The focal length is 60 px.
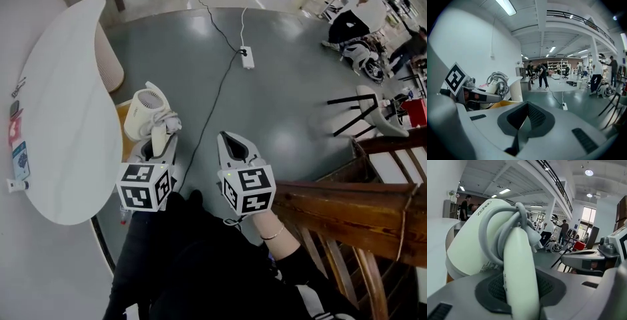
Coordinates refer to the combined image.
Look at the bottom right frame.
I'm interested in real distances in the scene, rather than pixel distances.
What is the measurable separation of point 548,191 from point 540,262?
8.717 feet

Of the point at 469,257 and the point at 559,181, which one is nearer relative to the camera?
the point at 469,257

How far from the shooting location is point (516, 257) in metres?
0.074

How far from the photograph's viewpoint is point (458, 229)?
874 millimetres

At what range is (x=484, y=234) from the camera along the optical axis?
6.5cm

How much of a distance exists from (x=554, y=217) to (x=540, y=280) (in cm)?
382.6

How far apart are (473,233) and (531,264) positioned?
9.5cm

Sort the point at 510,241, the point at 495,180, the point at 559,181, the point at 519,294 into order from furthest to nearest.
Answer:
the point at 559,181, the point at 495,180, the point at 510,241, the point at 519,294

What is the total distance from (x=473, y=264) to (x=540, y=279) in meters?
0.095

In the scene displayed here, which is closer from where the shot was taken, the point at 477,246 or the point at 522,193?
the point at 477,246

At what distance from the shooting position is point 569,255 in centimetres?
14.8

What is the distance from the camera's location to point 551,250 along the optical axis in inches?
98.58

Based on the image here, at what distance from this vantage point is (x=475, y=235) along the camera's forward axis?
0.077 metres

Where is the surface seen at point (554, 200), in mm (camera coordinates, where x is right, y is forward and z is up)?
(1356, 2635, 1833)

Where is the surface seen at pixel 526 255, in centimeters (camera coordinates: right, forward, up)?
(-0.1, 8.1, -2.0)

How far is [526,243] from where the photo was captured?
0.089 metres

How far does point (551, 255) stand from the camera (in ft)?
7.595

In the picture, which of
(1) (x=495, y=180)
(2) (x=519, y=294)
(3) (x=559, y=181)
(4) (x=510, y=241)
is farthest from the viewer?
(3) (x=559, y=181)

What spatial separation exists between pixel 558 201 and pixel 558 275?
384.7 cm

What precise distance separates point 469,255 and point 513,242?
2.81 inches

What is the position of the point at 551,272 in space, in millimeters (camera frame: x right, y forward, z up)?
(33, 81, -44)

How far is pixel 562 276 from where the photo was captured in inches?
2.75

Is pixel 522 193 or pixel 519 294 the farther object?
pixel 522 193
